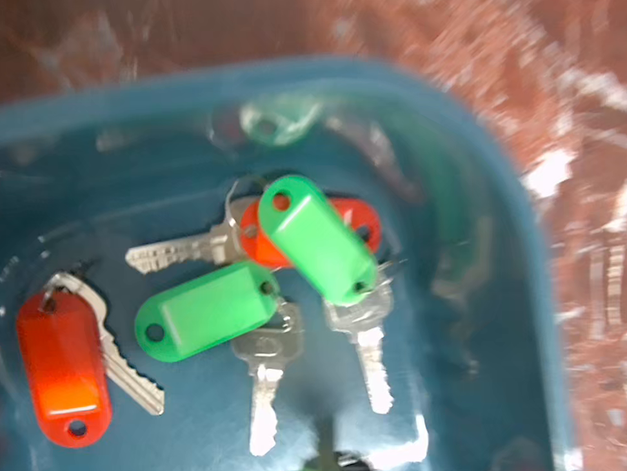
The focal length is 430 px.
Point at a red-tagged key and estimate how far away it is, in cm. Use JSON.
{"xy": [59, 331], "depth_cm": 13.5}
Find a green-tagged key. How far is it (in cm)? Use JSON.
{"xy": [218, 306], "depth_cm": 14.5}
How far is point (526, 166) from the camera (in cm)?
17.0
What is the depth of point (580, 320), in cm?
18.4
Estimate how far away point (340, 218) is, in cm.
14.8
